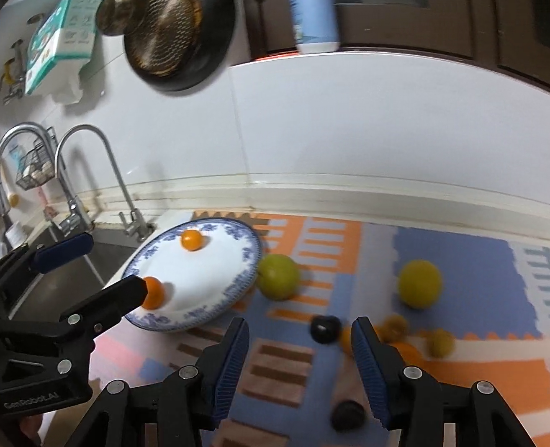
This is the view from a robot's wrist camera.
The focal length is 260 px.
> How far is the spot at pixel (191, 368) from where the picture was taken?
Close to 7.4 cm.
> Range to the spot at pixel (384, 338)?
The camera is 19.4 cm from the spot at pixel (384, 338).
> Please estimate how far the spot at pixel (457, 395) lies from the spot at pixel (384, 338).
About 15.2 cm apart.
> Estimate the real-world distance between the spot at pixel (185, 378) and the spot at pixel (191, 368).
It's about 0.5 cm.
